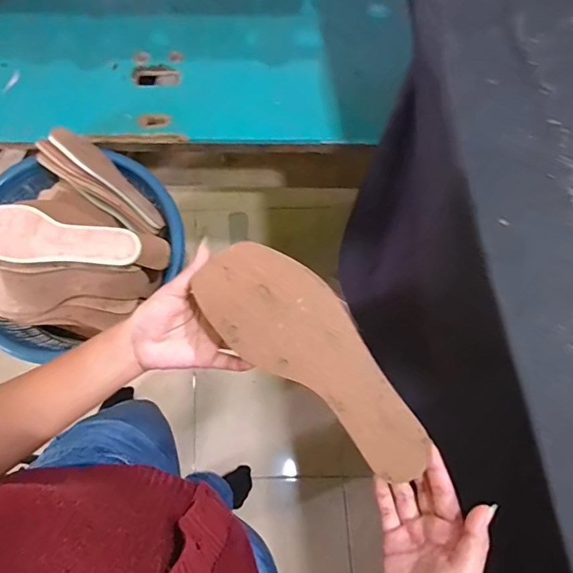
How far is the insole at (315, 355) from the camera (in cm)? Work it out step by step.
Endpoints: (202, 266), (429, 461)
True span ~ 23.8 cm
Span in pixels = sqrt((429 - 202)**2 + (461 - 266)**2) = 299 px
Focal length ~ 440 px
Distance = focal length * true span / span in pixels = 440 * 23.8 / 299 = 35.0 cm
